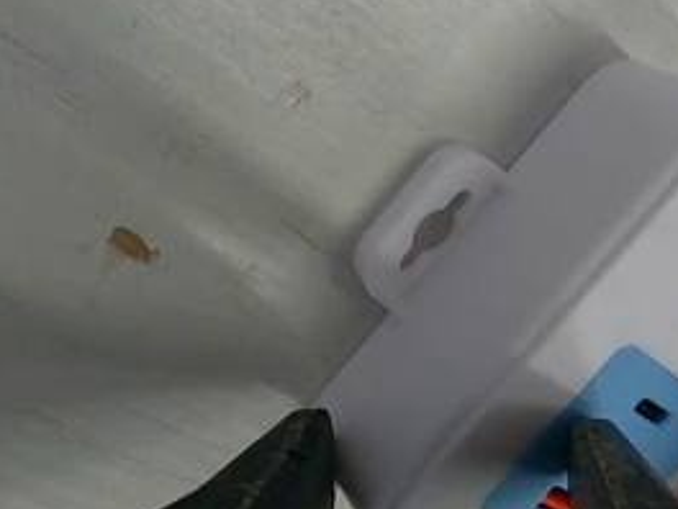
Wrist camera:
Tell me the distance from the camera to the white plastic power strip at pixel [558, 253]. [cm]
About 13.4 centimetres.
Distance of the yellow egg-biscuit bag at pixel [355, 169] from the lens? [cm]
I can't see the yellow egg-biscuit bag here.
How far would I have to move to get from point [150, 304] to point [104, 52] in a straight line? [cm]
Looks like 3.6 centimetres.
